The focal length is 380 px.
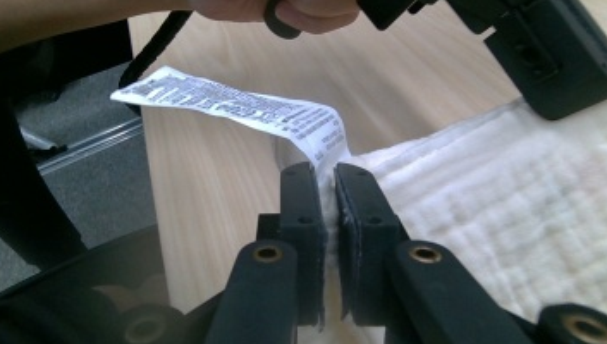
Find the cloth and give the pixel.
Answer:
[528,198]

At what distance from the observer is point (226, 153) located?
9.04 inches

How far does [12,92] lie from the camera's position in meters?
0.259

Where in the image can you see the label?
(245,109)

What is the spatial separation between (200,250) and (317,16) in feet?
0.424

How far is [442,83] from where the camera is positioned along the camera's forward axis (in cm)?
23.6

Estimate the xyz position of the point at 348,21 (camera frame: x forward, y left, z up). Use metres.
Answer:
(0.185, -0.022, 0.074)

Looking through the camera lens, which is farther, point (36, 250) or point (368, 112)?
point (36, 250)

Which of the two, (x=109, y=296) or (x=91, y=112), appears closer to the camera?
(x=109, y=296)

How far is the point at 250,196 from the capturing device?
0.206 metres

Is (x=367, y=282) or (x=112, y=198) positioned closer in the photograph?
(x=367, y=282)

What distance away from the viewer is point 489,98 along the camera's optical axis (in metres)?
0.222

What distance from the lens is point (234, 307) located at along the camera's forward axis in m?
0.056

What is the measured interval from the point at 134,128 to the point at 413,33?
1.239 meters

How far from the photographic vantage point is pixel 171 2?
188 millimetres

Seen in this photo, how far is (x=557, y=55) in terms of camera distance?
0.122 m

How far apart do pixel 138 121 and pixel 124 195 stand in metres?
0.331

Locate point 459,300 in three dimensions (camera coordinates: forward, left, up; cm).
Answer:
(5.7, -2.4, -1.9)

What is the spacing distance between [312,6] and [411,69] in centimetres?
10.5
